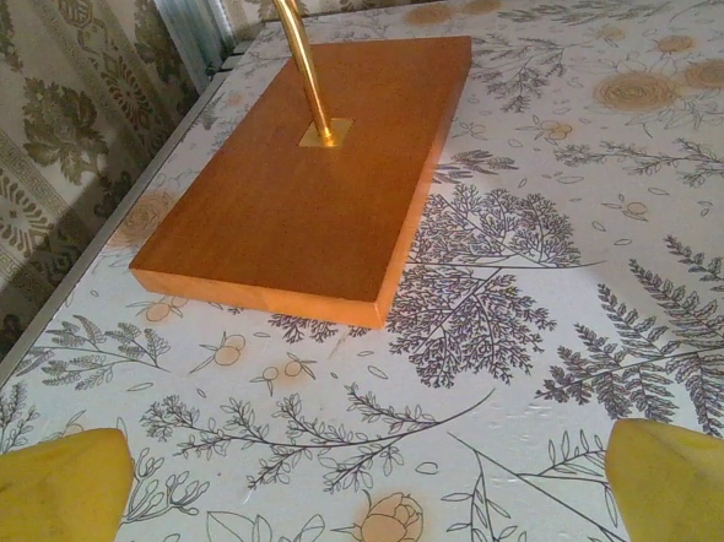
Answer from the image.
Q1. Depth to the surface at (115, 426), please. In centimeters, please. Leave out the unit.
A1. 18.2

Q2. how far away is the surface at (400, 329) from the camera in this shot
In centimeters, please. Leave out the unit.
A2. 18.7

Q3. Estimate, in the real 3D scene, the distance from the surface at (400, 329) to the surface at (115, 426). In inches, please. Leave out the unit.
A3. 4.6

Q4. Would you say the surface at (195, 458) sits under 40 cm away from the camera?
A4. Yes

